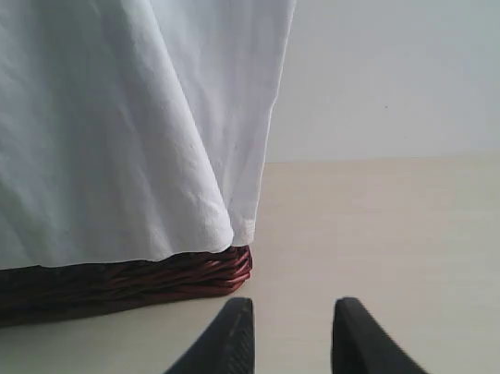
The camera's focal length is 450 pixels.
The side-to-side move that centers the gripper on the dark wicker basket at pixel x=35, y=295 is 8.6 inches left.
Ignoring sideways offset, the dark wicker basket is ahead of the fingertips along the gripper's pointing direction by 9.8 inches.
